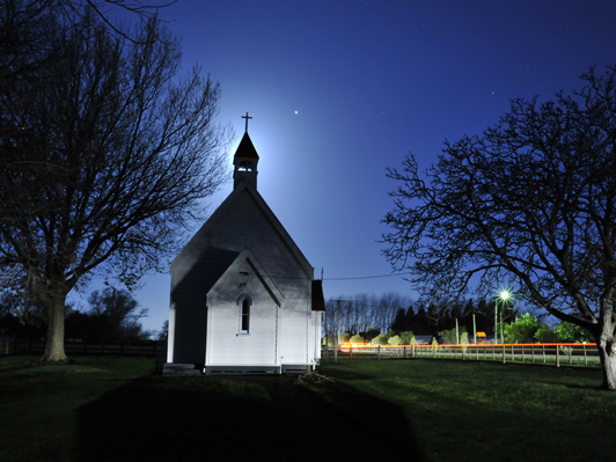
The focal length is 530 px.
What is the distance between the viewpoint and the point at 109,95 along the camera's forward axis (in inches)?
1045

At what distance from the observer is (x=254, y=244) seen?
26779 millimetres

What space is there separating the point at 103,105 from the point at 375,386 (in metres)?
18.5

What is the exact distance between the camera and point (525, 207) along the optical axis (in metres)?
16.8

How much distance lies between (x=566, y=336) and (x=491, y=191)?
140 feet

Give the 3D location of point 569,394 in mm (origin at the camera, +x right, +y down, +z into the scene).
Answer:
(8153, 5100, 16439)

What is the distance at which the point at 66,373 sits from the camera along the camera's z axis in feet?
77.0

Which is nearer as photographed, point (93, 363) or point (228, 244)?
point (228, 244)

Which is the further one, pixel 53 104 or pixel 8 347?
pixel 8 347

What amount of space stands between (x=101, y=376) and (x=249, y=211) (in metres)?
10.2

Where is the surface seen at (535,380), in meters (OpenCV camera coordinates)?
(9.59, 6.30, 22.21)

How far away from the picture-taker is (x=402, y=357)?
5124 centimetres

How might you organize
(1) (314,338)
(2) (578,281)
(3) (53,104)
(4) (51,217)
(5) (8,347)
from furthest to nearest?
(5) (8,347), (1) (314,338), (3) (53,104), (4) (51,217), (2) (578,281)

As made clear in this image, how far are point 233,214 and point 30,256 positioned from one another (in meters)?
15.5

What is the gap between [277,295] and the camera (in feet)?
79.9

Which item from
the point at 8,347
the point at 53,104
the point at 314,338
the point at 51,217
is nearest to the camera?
the point at 51,217

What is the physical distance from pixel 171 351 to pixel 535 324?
55523 millimetres

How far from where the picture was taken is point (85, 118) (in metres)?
24.6

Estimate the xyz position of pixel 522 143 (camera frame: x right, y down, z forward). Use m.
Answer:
(7.35, -3.01, 18.03)

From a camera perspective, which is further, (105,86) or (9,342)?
(9,342)

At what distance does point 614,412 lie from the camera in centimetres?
1275

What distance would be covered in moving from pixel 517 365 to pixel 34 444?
31146 millimetres

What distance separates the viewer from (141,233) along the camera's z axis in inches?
1228
